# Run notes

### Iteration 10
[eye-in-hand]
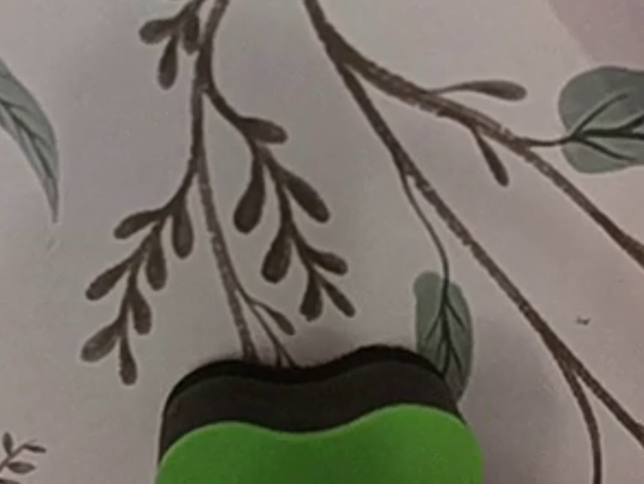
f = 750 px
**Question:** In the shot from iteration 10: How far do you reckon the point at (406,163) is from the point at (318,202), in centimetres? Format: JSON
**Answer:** {"result_cm": 1.2}


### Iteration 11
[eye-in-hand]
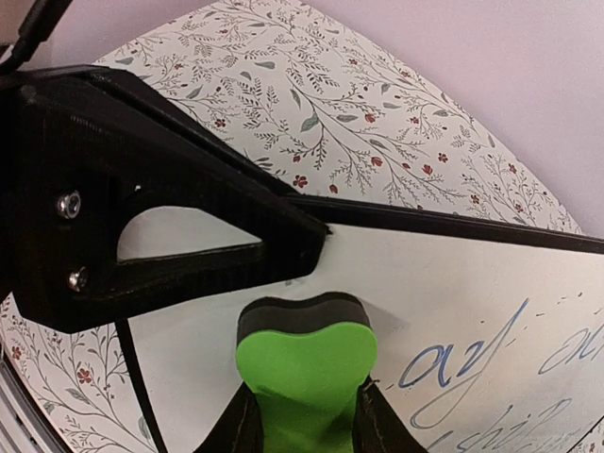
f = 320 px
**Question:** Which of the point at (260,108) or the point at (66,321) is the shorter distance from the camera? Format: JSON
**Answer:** {"result": "point at (66,321)"}

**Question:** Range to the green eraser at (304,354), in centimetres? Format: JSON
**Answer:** {"result_cm": 7.7}

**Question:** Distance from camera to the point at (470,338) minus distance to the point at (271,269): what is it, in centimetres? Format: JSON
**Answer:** {"result_cm": 2.6}


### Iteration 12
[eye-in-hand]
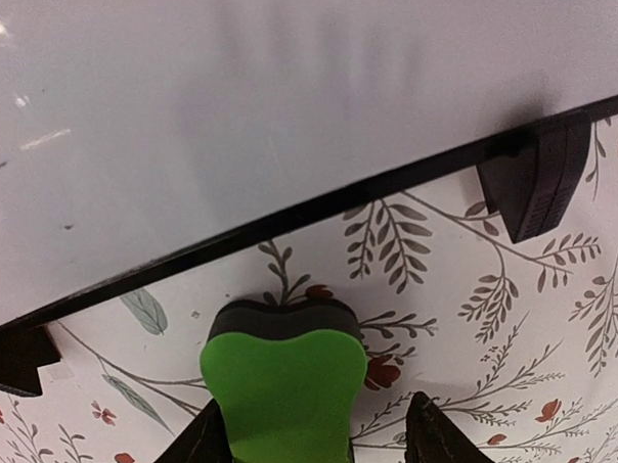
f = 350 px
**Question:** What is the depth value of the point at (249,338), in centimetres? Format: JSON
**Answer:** {"result_cm": 7.1}

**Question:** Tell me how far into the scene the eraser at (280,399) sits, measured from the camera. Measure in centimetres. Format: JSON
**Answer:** {"result_cm": 7.4}

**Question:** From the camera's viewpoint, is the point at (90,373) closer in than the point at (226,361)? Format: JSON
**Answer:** {"result": false}

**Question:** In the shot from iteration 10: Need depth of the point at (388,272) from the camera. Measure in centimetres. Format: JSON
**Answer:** {"result_cm": 9.7}

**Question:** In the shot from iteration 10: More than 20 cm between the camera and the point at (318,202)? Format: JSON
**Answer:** {"result": false}


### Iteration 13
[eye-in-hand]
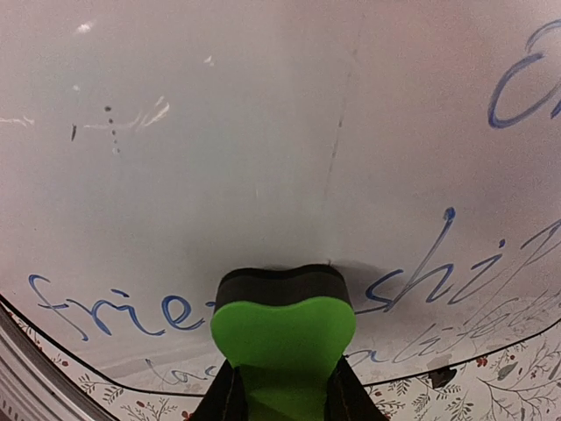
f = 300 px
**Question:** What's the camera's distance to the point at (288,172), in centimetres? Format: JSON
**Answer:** {"result_cm": 6.6}


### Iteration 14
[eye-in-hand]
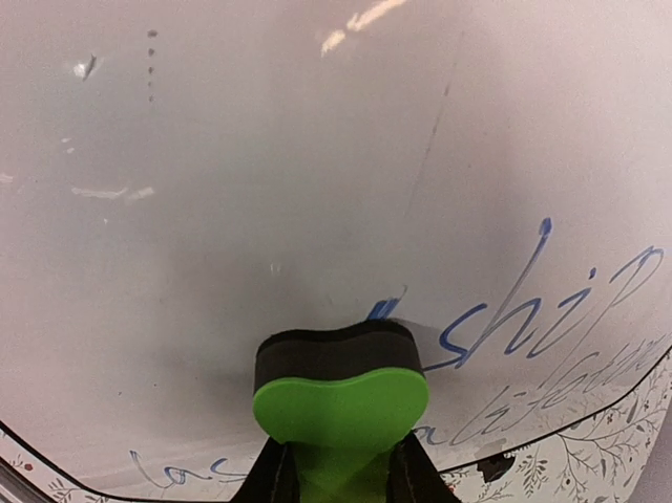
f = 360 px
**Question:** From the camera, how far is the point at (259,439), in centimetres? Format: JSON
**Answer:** {"result_cm": 11.6}

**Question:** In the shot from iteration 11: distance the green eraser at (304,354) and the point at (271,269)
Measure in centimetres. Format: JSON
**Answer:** {"result_cm": 2.4}


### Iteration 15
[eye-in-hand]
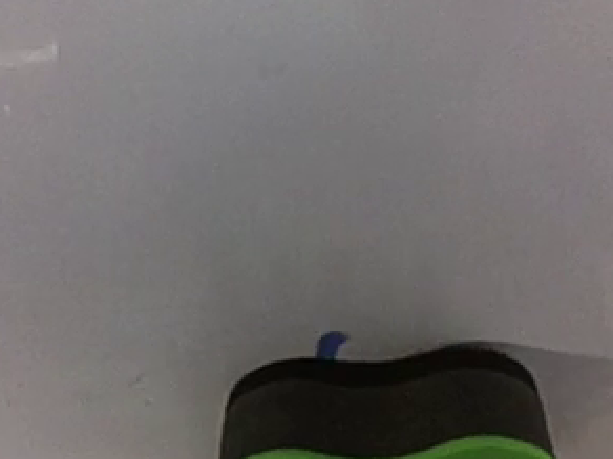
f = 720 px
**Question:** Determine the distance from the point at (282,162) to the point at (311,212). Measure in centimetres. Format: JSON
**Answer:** {"result_cm": 0.7}

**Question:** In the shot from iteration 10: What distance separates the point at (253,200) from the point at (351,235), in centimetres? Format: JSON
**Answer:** {"result_cm": 1.3}

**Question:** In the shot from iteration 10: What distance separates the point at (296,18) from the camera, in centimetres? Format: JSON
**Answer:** {"result_cm": 8.8}

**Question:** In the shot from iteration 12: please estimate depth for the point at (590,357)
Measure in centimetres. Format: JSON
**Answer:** {"result_cm": 9.8}

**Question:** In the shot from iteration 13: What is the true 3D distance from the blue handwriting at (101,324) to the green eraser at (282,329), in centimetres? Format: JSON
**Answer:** {"result_cm": 9.2}

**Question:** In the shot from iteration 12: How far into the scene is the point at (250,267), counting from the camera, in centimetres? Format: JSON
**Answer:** {"result_cm": 8.8}

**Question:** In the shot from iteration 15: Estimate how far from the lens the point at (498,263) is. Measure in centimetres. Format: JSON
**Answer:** {"result_cm": 8.1}

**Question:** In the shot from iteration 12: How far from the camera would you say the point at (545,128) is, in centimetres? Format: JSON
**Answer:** {"result_cm": 4.5}

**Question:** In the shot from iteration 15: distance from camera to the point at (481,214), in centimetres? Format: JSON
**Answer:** {"result_cm": 7.6}

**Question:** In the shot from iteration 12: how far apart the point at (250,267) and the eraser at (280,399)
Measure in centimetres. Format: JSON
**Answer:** {"result_cm": 3.4}

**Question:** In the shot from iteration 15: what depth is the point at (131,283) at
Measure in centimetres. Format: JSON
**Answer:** {"result_cm": 7.9}

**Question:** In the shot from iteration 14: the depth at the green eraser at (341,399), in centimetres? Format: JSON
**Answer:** {"result_cm": 7.1}

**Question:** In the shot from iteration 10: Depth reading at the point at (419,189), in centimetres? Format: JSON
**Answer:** {"result_cm": 9.4}

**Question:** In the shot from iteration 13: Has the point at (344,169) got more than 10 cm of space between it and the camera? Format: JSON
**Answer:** {"result": false}

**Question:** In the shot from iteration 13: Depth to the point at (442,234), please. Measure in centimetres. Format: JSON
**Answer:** {"result_cm": 8.2}

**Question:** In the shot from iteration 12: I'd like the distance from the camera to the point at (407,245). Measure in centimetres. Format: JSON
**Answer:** {"result_cm": 8.7}

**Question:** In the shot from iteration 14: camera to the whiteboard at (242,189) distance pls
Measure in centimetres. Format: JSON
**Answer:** {"result_cm": 6.2}

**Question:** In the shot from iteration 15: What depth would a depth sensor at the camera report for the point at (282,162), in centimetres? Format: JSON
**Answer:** {"result_cm": 7.1}

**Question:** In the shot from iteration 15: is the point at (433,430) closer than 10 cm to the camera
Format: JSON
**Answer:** {"result": true}

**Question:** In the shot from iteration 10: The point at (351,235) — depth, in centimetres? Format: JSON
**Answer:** {"result_cm": 9.5}

